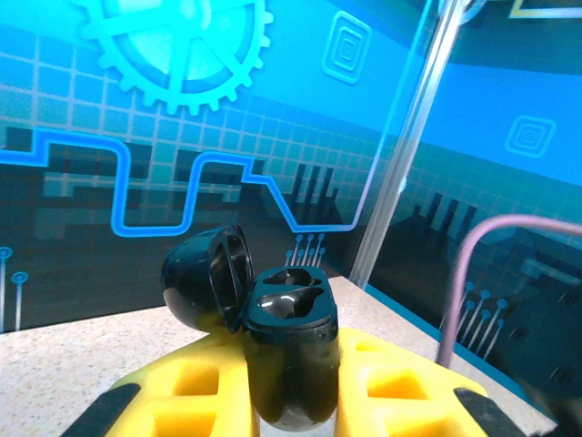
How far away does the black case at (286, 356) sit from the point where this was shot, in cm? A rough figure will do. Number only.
7

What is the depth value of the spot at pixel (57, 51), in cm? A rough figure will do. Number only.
42

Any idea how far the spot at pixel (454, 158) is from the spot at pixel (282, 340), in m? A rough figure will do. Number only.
0.87

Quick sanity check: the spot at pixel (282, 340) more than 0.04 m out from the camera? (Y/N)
Y

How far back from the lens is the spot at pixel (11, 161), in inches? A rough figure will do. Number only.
17

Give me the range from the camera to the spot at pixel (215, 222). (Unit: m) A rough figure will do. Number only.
0.66

